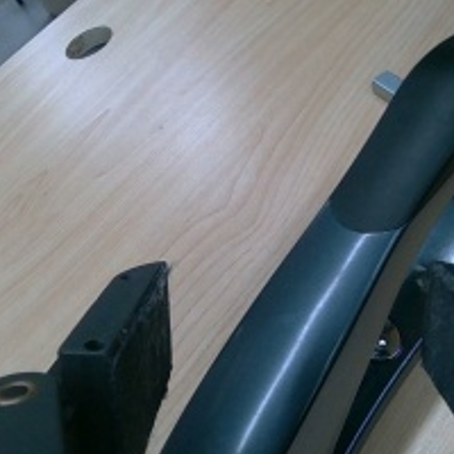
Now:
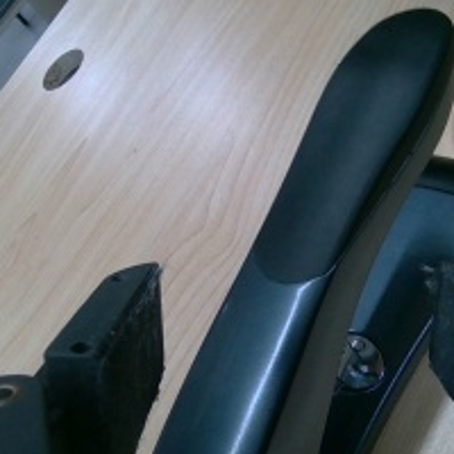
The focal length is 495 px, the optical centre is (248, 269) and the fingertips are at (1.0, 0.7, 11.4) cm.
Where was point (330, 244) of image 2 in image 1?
[406, 201]
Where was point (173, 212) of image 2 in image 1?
[196, 188]
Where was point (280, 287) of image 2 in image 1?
[354, 234]
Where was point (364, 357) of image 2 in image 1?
[384, 335]
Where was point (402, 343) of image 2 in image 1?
[412, 332]
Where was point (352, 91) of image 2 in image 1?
[433, 83]
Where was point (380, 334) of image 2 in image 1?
[399, 317]
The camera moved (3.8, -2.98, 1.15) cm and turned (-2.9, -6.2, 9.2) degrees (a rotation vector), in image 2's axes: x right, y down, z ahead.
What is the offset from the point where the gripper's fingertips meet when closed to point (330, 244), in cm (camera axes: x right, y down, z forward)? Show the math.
Same point in image 1: (406, 201)
Lens distortion: small
Without the rotation = (406, 201) rotated by (2.9, 6.2, -9.2) degrees = (453, 142)
Parallax in x = 453 − 330 = 123 px
Pixels from centre = 453 − 248 = 205 px
Depth = (focal length × move right − pixels from centre × move ahead) ÷ parallax = (495 × 3.8 − 205 × 1.15) ÷ 123 = (1881 − 235.75) ÷ 123 = 1645.25 ÷ 123 = 13.4 cm
Right of the camera = (x − centre x) × depth ÷ focal length = (330 − 248) × 13.4 ÷ 495 = 2.2 cm
Down from the camera = (y − centre y) × depth ÷ focal length = (244 − 269) × 13.4 ÷ 495 = -0.7 cm
Offset = (right, down, depth) − fingertips = (2.2, -0.7, 13.4) − (1.0, 0.7, 11.4) = (1.2, -1.4, 2.0) cm
Between the fingers? no
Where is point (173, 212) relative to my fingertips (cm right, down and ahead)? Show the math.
Same point in image 1: (196, 188)
Lens distortion: small
Without the rotation = (196, 188) rotated by (2.9, 6.2, -9.2) degrees = (235, 168)
Parallax in x = 235 − 173 = 62 px
Pixels from centre = 235 − 248 = -13 px
Depth = (focal length × move right − pixels from centre × move ahead) ÷ parallax = (495 × 3.8 − (-13) × 1.15) ÷ 62 = (1881 − (-14.95)) ÷ 62 = 1895.95 ÷ 62 = 30.6 cm
Right of the camera = (x − centre x) × depth ÷ focal length = (173 − 248) × 30.6 ÷ 495 = -4.6 cm
Down from the camera = (y − centre y) × depth ÷ focal length = (212 − 269) × 30.6 ÷ 495 = -3.5 cm
Offset = (right, down, depth) − fingertips = (-4.6, -3.5, 30.6) − (1.0, 0.7, 11.4) = (-5.6, -4.2, 19.2) cm
Between the fingers? no
